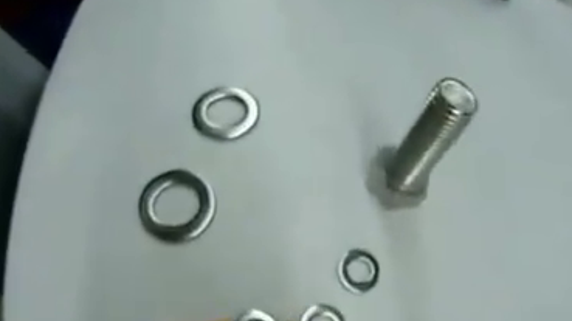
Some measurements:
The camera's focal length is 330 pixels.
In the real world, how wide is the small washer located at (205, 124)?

The span of the small washer located at (205, 124) from edge to edge is 3.5 centimeters.

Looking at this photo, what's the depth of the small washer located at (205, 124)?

The small washer located at (205, 124) sits 17.1 centimeters from the camera.

